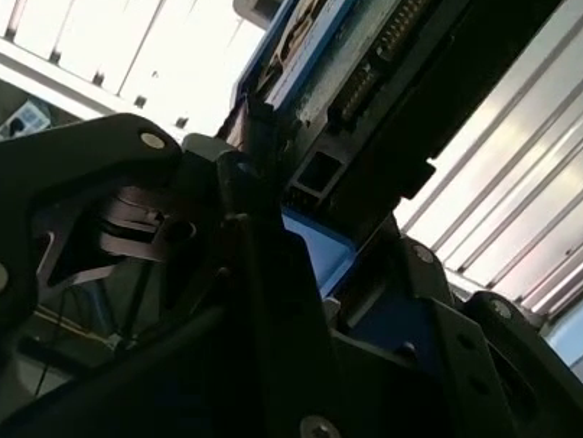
**Question:** Guess how far the spot at pixel (331, 78) is from the lens. Answer in cm.
**Answer:** I'd say 13.1 centimetres.

**Question:** Can you estimate how far the spot at pixel (116, 307) is from the spot at pixel (554, 246), in cm?
**Answer:** About 125.3 centimetres apart.

**Question:** i need the depth for the spot at pixel (173, 242)
Answer in cm.
**Answer:** I'd estimate 11.7 centimetres.

**Question:** What's the length of the vector from the spot at pixel (173, 242) to the spot at pixel (331, 78), in cm?
**Answer:** Roughly 5.2 centimetres in a straight line.

**Question:** Work out how far the spot at pixel (482, 177) is from the camera's viewpoint. Answer in cm.
**Answer:** Estimated at 53.8 centimetres.

**Question:** Give me the depth of the spot at pixel (116, 307). Answer in cm.
**Answer:** Approximately 156.6 centimetres.

**Question:** Checking: how far is the spot at pixel (554, 246) from my camera right now, in cm?
**Answer:** It's roughly 58.3 centimetres from the lens.

**Question:** Find the distance between the spot at pixel (533, 343) and the camera. Answer in cm.
**Answer:** Roughly 12.1 centimetres.

